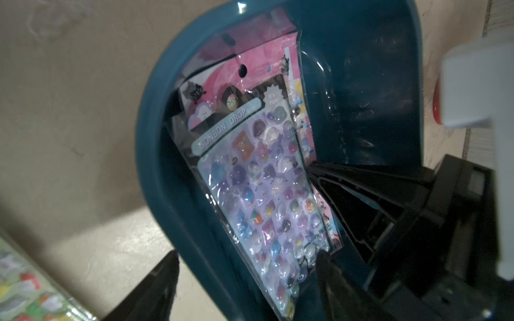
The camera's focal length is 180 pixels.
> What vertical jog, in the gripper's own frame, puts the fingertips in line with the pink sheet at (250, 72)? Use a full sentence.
The up/down move of the end effector in its own frame that lines it up with the pink sheet at (250, 72) is 8.0 cm up.
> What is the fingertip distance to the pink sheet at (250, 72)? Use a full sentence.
The pink sheet at (250, 72) is located 10.5 cm from the end effector's fingertips.
